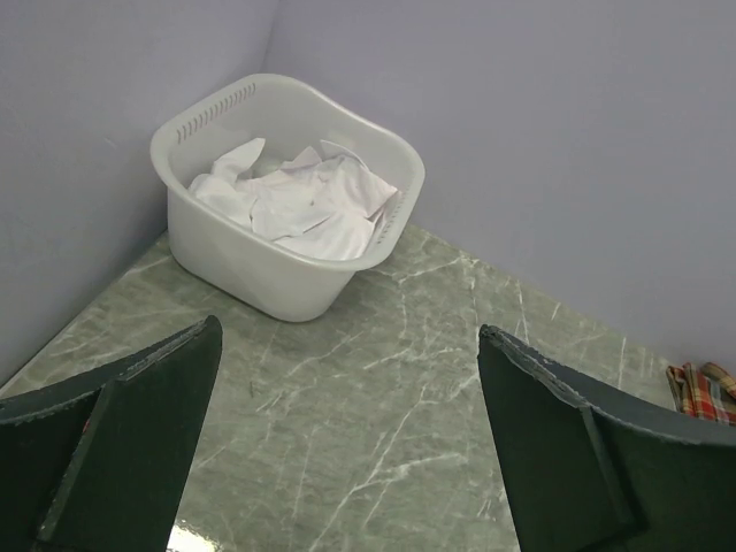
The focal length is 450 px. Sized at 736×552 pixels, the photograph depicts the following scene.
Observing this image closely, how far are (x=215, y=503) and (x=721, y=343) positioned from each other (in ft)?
2.928

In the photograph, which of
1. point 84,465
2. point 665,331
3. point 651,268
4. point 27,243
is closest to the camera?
point 84,465

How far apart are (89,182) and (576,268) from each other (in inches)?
29.29

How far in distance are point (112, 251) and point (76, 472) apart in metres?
0.507

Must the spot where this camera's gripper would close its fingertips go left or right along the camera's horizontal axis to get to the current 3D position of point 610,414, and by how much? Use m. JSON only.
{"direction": "right", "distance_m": 0.048}

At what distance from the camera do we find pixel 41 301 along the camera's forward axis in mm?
435

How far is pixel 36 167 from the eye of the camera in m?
0.347

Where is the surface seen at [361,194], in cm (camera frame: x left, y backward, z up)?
(0.7, -69.1, 12.9)

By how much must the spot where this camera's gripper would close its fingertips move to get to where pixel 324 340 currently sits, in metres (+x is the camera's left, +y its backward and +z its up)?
(0.047, -0.431, -0.062)

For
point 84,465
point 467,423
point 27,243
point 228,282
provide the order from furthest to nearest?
1. point 467,423
2. point 228,282
3. point 27,243
4. point 84,465

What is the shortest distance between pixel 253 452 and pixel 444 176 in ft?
1.704

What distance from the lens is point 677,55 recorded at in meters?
0.566

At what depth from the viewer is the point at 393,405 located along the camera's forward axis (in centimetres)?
56.0

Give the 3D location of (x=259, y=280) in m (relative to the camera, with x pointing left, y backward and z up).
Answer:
(0.121, -0.511, -0.001)

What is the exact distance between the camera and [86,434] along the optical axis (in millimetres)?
80

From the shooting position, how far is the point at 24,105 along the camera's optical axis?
1.016 ft

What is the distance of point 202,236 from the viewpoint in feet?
1.614

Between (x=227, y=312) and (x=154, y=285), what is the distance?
90 mm

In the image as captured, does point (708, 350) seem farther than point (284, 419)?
Yes

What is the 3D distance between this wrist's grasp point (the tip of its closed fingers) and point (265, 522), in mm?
357

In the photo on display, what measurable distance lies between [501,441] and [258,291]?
1.442 ft

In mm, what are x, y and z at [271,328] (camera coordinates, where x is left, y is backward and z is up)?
(118, -562, -62)

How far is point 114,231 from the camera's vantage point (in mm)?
504

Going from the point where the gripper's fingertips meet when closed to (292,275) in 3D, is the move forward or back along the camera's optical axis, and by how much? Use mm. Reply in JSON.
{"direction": "forward", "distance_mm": 338}

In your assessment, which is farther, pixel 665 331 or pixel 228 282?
pixel 665 331

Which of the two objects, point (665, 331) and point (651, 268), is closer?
point (651, 268)

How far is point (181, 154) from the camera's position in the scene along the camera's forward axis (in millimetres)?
516
